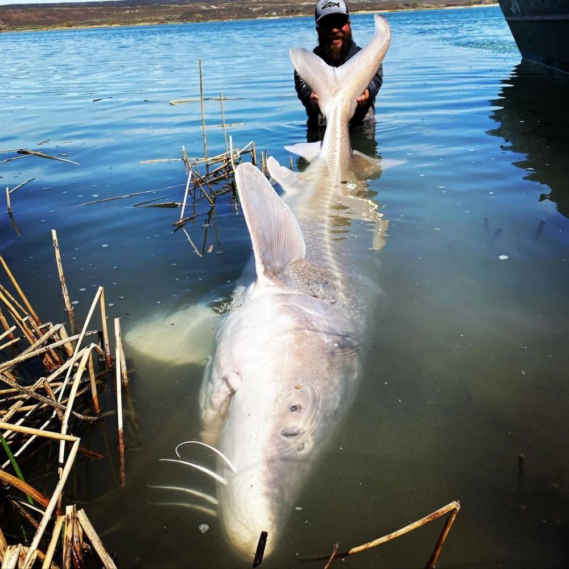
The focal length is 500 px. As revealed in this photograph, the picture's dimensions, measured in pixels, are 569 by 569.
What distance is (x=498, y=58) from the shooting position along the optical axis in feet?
54.7

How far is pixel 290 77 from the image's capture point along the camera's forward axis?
598 inches

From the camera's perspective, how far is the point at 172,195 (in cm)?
590

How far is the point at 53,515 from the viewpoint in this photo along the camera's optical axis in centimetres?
189

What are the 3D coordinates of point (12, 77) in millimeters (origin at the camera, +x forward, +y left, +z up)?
(17938, 9760, 7430)

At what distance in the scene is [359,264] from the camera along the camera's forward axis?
12.7ft

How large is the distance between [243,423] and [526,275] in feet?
8.19

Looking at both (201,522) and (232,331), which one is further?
(232,331)

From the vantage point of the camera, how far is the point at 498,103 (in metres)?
9.54

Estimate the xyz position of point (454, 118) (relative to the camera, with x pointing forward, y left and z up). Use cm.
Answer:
(877, -298, 292)

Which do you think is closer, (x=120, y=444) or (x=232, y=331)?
(x=120, y=444)

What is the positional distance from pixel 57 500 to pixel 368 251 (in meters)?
3.03

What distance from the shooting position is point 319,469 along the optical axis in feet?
7.10

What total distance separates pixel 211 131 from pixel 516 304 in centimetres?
694

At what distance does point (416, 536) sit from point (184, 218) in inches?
157

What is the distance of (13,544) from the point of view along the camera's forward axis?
184 centimetres

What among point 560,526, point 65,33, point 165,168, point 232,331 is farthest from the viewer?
point 65,33

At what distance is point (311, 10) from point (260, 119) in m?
81.3

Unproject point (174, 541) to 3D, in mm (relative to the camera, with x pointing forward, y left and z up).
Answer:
(1898, 419, -977)

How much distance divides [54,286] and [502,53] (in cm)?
1899

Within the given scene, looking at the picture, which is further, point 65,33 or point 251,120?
point 65,33

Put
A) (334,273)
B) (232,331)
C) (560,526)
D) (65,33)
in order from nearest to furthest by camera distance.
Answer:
1. (560,526)
2. (232,331)
3. (334,273)
4. (65,33)

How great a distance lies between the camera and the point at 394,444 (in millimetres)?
2336
